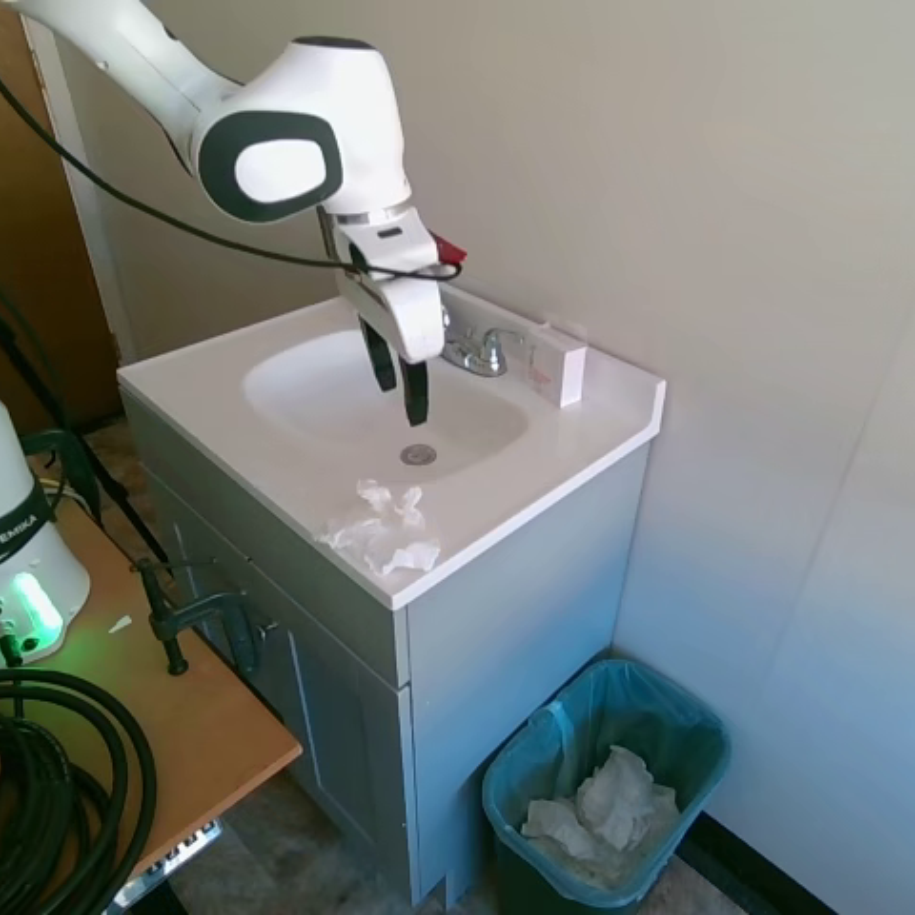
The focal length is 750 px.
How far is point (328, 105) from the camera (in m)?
0.595
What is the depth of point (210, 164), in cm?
57.4
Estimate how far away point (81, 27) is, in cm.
57.0
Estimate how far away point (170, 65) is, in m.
0.622
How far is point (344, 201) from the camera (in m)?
0.644
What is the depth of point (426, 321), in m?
0.660
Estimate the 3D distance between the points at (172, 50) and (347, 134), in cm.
16.4
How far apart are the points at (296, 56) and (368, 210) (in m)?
0.127
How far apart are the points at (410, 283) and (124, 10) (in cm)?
29.9
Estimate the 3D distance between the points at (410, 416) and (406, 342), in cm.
11.8
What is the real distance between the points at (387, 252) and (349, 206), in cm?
5.7
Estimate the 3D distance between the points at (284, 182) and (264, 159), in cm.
2.2
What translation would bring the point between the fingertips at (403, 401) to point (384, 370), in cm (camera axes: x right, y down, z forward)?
-2.3, -3.5, 1.7
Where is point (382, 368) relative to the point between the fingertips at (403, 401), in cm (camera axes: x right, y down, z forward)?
-2.5, -3.7, 1.5
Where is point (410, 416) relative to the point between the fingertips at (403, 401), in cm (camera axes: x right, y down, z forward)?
1.3, 1.9, -4.4
